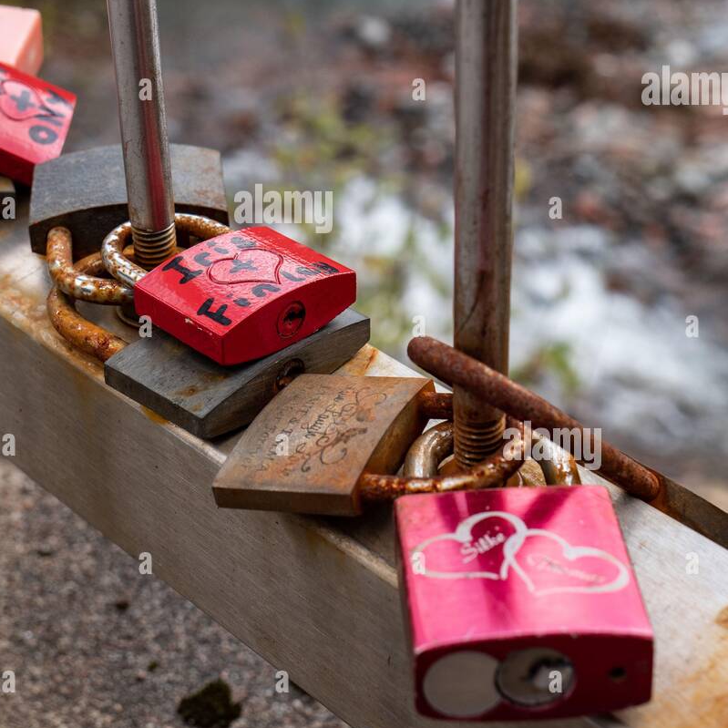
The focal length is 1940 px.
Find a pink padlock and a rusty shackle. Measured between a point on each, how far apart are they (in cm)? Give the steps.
Pink padlock: pixel (521, 604), depth ≈ 32.0 cm
Rusty shackle: pixel (527, 409), depth ≈ 33.7 cm
Gap across the image ≈ 3.1 cm
Depth gap = 33.7 - 32.0 = 1.7 cm
Total distance = √(gap across the image² + depth gap²) = √(3.1² + 1.7²) = 3.5 cm
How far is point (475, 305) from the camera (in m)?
0.34
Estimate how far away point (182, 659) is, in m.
0.48
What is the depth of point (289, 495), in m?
0.35
